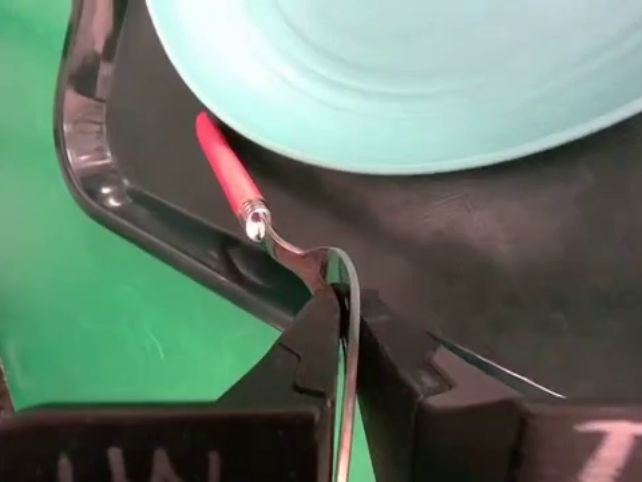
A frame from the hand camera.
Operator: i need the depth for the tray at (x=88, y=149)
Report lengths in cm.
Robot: 25
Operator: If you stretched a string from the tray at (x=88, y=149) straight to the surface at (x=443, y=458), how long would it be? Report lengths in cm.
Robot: 27
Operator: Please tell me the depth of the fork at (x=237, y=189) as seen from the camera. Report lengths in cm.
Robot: 17
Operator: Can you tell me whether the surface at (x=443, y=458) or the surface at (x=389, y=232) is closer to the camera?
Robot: surface at (x=443, y=458)
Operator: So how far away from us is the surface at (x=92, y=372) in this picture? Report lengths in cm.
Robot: 28
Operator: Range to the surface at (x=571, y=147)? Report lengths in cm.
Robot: 15
